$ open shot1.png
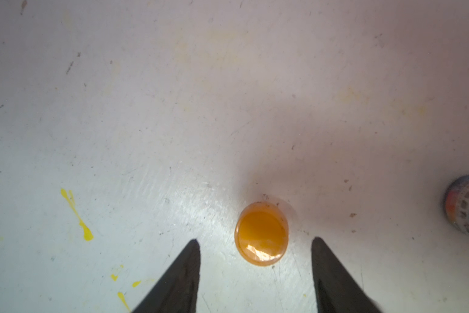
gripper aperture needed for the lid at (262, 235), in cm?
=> About 3.3 cm, judging by the image.
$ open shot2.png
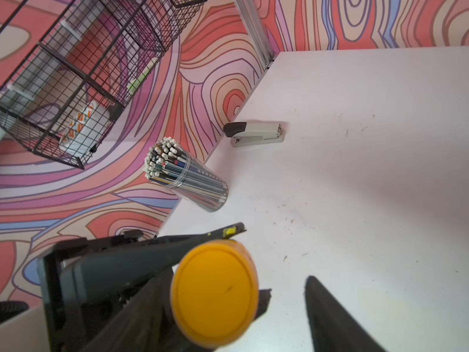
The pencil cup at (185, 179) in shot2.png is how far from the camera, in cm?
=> Its depth is about 38.9 cm.
